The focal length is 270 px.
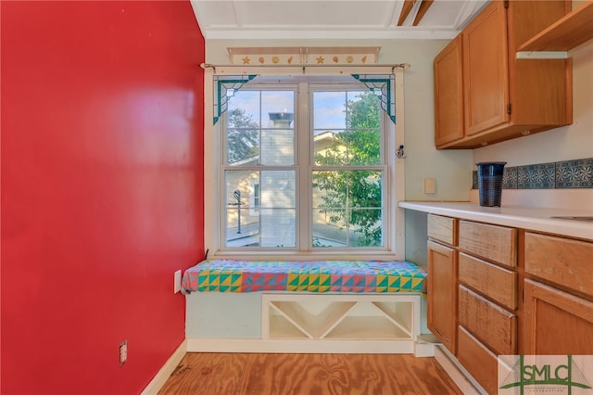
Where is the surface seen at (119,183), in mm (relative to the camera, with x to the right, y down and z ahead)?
(-772, -63, 1169)

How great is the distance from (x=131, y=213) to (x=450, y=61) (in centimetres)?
223

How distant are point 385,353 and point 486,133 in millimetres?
1555

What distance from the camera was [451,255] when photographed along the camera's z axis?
1.46m

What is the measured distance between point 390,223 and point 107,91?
2030 mm

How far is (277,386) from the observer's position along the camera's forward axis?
4.98 ft

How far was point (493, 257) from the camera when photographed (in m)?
1.16

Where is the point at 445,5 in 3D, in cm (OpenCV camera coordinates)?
(108, -140, 195)

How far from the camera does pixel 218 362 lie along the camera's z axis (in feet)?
5.73

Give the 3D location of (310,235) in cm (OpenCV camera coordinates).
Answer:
(12, 33, 228)

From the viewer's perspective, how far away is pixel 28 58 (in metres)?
0.78

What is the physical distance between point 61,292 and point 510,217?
1643 millimetres

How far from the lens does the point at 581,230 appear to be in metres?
0.80

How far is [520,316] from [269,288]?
130 cm

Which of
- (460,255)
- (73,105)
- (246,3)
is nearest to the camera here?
(73,105)

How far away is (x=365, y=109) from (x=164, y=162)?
1.65 m

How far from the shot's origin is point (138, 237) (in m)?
1.30

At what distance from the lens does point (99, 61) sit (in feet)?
3.45

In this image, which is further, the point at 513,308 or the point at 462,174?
the point at 462,174

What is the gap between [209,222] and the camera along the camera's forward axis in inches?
85.7

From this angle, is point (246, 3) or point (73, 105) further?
point (246, 3)

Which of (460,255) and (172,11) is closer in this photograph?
(460,255)

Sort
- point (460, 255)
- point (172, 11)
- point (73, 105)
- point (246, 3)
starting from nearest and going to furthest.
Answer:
point (73, 105) < point (460, 255) < point (172, 11) < point (246, 3)
